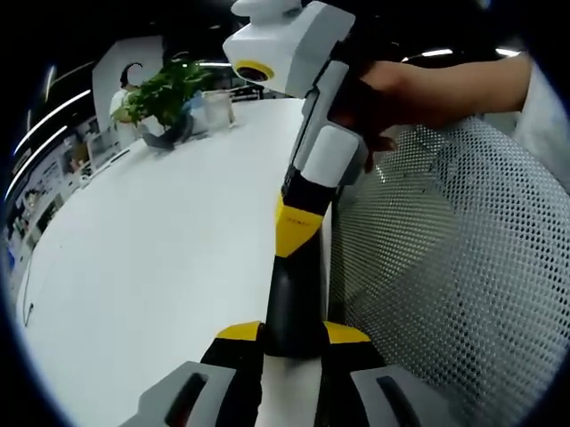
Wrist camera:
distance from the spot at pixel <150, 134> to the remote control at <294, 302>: 576 millimetres
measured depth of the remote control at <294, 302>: 114 millimetres
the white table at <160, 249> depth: 177 millimetres
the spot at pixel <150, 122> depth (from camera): 411 millimetres
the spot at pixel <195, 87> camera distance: 423 millimetres
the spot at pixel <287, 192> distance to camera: 108 millimetres
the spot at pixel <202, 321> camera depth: 125 millimetres
